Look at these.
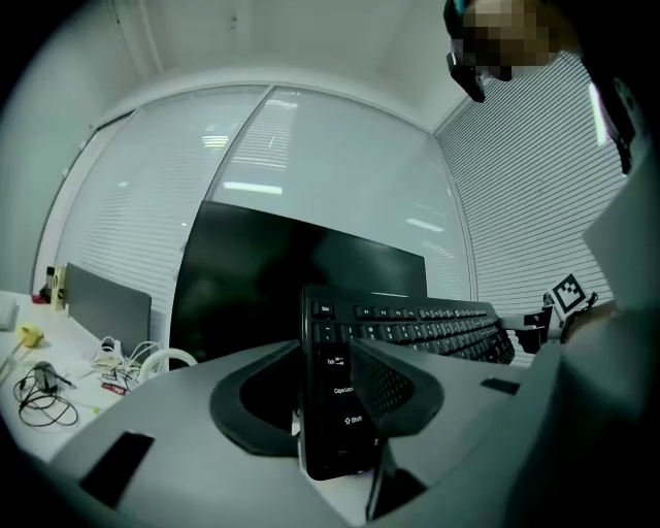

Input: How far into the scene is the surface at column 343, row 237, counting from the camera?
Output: Maybe 34.5 cm.
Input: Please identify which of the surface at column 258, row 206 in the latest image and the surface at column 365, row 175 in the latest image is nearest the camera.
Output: The surface at column 258, row 206 in the latest image is in front.
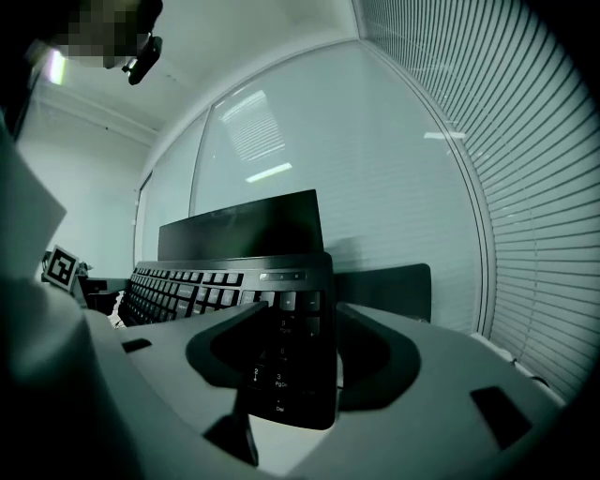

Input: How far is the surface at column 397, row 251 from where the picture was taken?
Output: Roughly 35.6 cm.
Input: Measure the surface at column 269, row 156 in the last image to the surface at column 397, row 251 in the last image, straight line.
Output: Roughly 59.1 cm.
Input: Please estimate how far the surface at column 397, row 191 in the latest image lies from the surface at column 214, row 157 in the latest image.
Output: The distance is about 92.8 cm.
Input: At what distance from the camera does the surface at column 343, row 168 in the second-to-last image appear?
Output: I'd say 61.6 cm.
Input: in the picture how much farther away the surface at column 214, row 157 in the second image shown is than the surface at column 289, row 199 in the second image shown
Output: Estimated 35.7 cm.
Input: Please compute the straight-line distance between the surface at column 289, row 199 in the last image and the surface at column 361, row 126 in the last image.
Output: That's roughly 40.5 cm.
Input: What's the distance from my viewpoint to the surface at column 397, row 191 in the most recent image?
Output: I'd estimate 36.8 cm.
